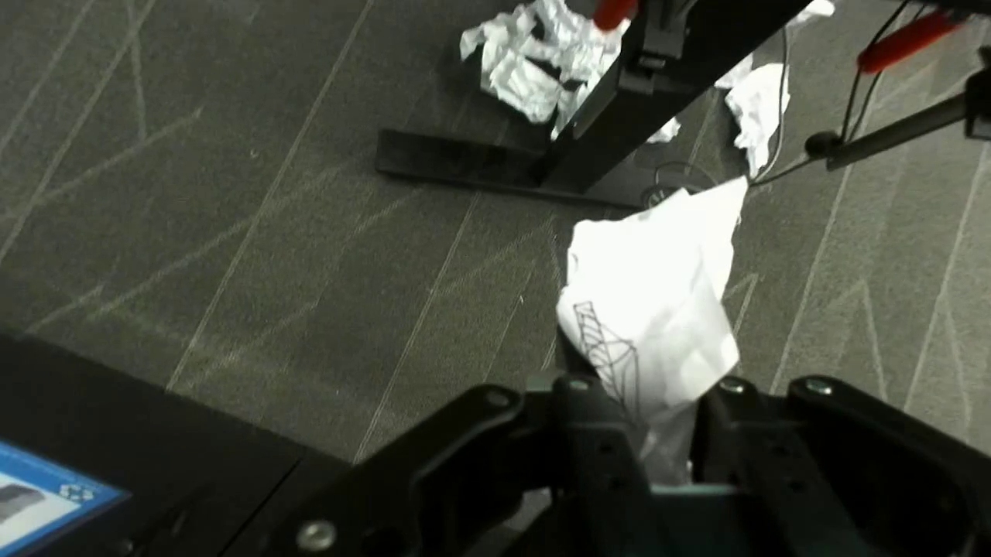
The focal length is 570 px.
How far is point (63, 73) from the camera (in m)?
0.900
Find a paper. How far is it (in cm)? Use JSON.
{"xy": [641, 316], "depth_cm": 14.0}
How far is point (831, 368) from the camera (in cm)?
108.9
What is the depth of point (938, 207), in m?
1.164
